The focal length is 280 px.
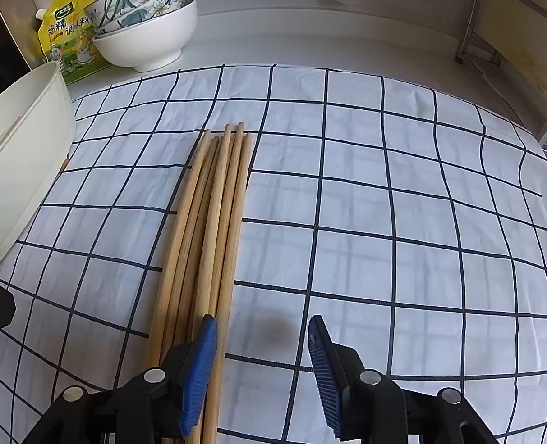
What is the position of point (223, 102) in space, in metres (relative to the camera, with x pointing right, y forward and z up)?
(-0.041, 0.223, 0.104)

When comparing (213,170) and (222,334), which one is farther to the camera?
(213,170)

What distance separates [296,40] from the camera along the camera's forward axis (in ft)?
1.03

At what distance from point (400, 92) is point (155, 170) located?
20.4 cm

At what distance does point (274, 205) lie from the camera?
6.62 inches

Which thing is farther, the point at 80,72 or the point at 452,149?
the point at 80,72

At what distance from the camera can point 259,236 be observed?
0.516 feet

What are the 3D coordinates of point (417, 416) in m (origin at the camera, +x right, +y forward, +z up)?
(0.044, 0.058, -0.055)

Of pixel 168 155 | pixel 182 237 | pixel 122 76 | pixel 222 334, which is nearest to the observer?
pixel 222 334

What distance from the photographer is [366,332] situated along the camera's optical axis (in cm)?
12.6

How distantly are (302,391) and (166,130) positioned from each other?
0.21 metres

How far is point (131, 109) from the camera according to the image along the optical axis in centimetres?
23.3

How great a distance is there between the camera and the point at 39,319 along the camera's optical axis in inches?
5.17

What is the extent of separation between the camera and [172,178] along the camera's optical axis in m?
0.18

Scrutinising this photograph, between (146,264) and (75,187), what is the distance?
116mm

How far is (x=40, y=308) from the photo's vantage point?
13.6cm

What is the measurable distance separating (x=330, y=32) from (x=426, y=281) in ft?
1.19

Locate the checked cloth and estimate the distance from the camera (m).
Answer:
[395, 224], 0.158 m
